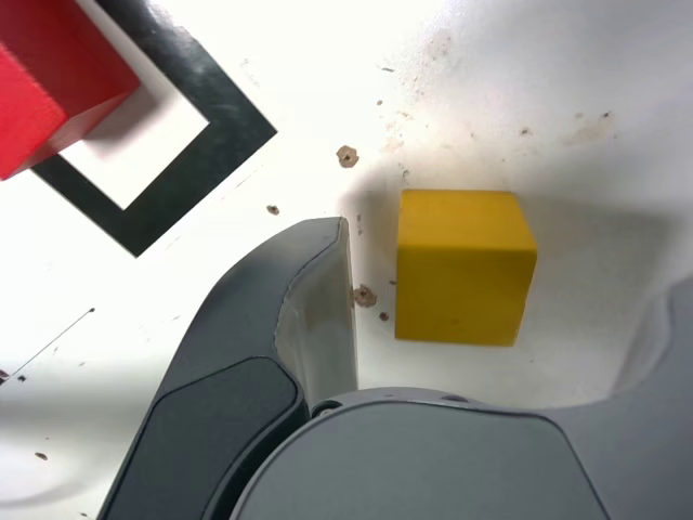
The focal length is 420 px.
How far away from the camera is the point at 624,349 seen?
18.5 cm

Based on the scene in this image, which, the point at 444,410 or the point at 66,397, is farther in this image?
the point at 66,397

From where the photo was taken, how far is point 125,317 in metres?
0.22

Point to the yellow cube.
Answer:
(463, 265)

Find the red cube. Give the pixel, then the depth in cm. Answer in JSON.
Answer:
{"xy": [50, 81], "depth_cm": 11.8}

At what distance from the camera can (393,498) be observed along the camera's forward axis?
0.165 feet

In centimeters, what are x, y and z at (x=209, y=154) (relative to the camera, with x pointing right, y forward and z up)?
(-5.1, 16.1, 4.1)

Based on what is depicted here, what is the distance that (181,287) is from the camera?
0.669ft

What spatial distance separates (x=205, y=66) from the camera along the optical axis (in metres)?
0.14

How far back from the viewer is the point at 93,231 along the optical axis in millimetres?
192

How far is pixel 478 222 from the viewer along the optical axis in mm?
129

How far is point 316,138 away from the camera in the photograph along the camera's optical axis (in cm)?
15.1

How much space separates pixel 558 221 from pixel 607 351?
0.242 feet

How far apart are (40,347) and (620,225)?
0.30 metres

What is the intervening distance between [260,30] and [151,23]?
0.04 meters

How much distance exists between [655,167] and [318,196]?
11.6 cm

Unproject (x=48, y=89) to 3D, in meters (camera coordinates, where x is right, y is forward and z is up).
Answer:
(-0.082, 0.116, 0.048)

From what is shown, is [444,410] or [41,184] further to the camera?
[41,184]
